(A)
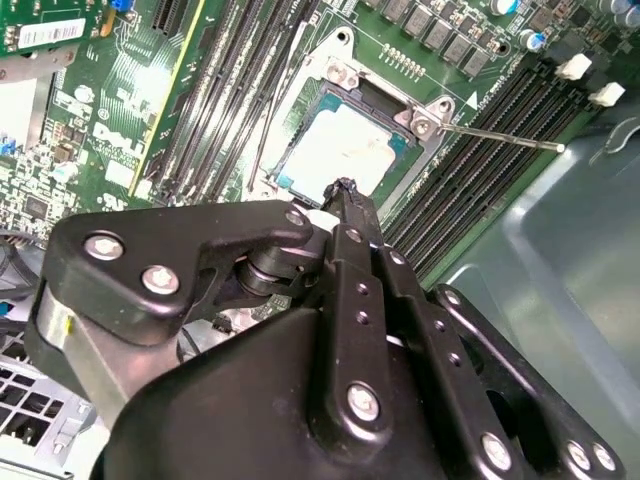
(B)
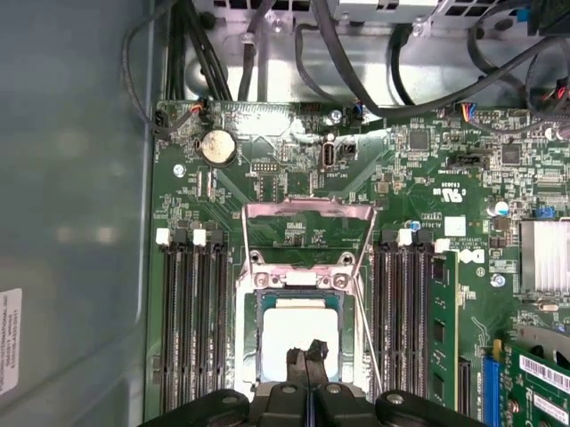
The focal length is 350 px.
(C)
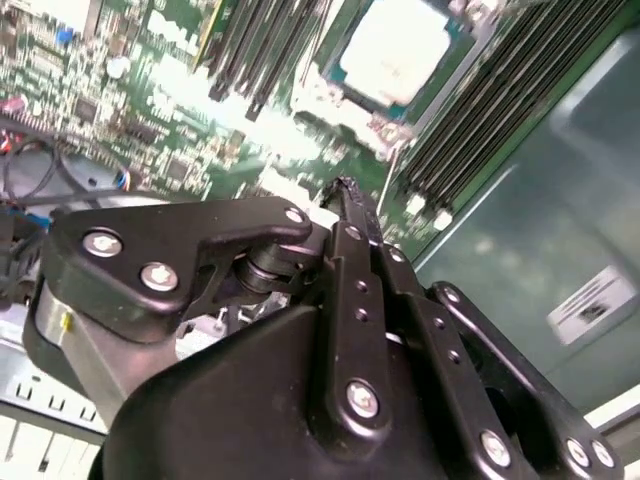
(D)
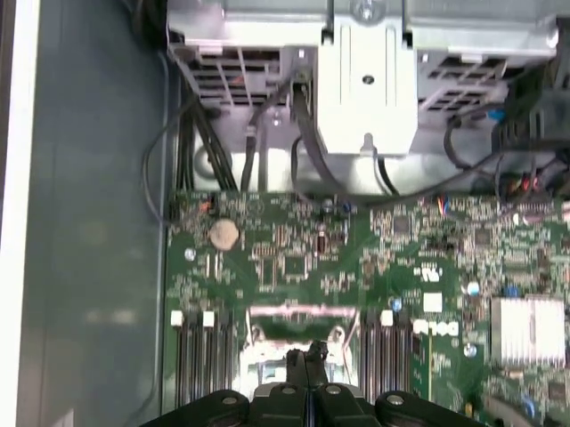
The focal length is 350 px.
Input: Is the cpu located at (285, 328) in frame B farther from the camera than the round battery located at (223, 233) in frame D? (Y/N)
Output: N.
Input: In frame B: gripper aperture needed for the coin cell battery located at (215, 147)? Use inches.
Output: Around 1 inch.
